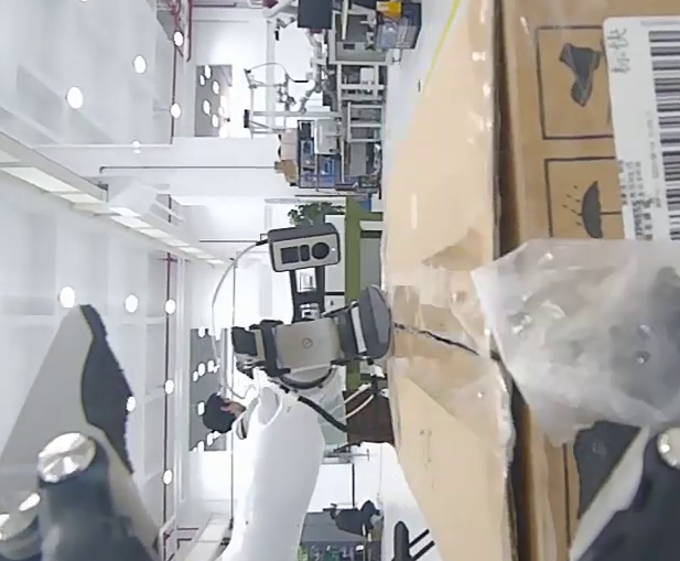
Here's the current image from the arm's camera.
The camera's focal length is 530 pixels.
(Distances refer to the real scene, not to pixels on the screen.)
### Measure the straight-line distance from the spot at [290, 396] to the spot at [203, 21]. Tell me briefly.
approx 714.2 centimetres

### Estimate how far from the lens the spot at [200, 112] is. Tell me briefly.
Looks like 668.6 centimetres.

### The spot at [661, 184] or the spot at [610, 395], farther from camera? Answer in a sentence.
That's the spot at [661, 184].

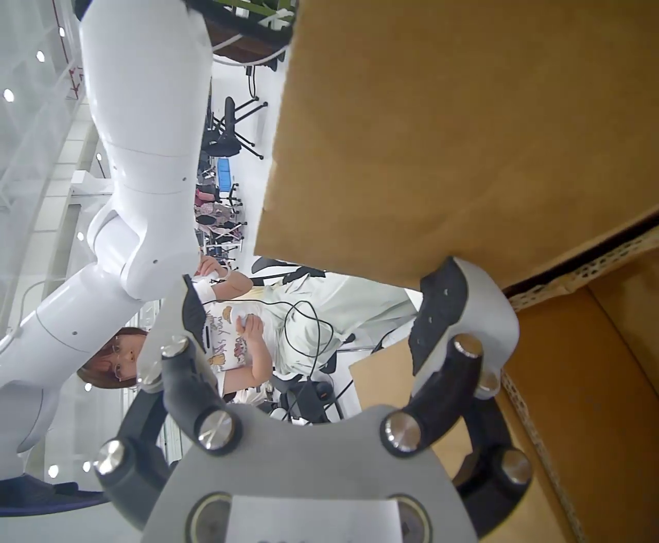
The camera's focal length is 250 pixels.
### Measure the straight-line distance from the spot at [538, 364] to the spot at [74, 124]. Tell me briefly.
approx 755.8 centimetres

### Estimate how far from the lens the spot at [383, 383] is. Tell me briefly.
Looks like 18.2 centimetres.

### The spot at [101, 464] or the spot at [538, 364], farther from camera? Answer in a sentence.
That's the spot at [538, 364].

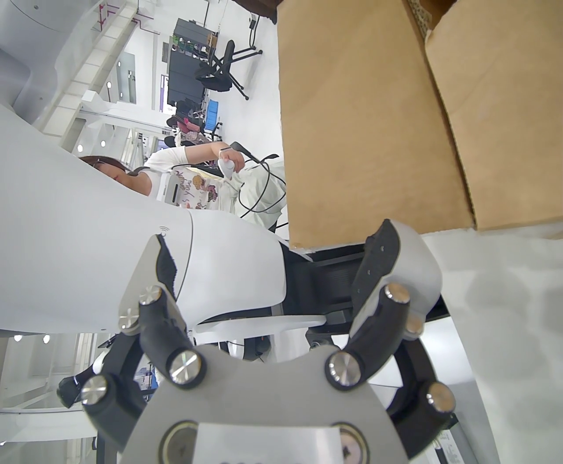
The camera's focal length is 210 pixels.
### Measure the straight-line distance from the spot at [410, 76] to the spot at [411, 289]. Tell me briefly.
approx 13.3 centimetres

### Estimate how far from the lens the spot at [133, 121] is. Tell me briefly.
Looks like 468.4 centimetres.

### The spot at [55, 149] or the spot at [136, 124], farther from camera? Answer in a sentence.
That's the spot at [136, 124].

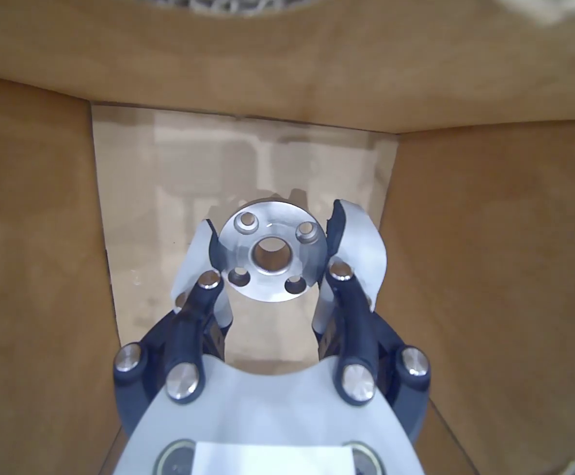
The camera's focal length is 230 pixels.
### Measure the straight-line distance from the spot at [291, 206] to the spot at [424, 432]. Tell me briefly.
approx 14.7 centimetres

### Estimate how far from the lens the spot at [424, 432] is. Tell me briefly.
Looks like 12.8 centimetres.

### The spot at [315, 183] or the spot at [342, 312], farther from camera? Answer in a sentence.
That's the spot at [315, 183].

